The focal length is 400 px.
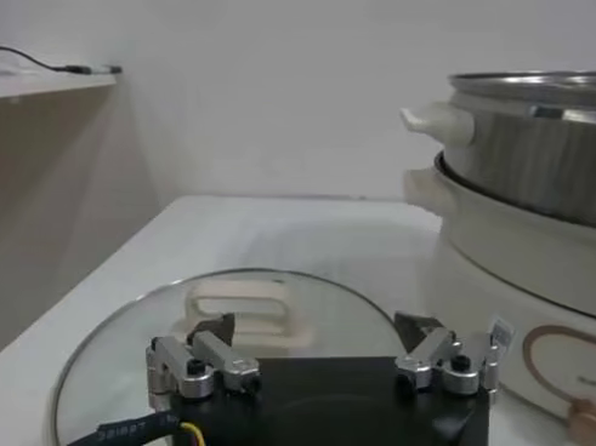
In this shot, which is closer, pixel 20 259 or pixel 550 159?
pixel 550 159

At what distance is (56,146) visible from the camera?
722mm

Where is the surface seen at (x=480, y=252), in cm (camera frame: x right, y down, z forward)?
(13.4, 2.2, 29.3)

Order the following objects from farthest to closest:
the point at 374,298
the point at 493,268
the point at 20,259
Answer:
the point at 20,259 > the point at 374,298 > the point at 493,268

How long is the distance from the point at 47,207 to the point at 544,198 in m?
0.832

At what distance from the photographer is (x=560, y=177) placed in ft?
0.743

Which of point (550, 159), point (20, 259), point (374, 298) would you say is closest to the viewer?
point (550, 159)

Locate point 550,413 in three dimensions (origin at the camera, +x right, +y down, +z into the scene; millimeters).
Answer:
(178, 135, 279)

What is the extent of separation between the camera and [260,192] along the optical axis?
72.0 cm

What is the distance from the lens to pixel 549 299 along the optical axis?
25.7 cm

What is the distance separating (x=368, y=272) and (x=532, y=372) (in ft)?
0.719

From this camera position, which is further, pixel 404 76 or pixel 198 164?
pixel 198 164

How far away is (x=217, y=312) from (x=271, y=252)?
0.208 m

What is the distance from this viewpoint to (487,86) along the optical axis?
0.259 m

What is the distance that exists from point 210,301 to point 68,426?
13.0 centimetres

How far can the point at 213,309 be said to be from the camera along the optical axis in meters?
0.315

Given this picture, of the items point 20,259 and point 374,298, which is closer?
point 374,298

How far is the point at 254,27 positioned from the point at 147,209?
378 millimetres

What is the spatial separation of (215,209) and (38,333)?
338mm

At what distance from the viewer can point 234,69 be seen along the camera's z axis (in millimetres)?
644

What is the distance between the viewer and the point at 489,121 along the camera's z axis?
0.861 feet

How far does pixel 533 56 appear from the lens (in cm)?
58.8

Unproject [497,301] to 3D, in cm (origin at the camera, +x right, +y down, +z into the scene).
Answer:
(14.2, 5.6, 28.4)
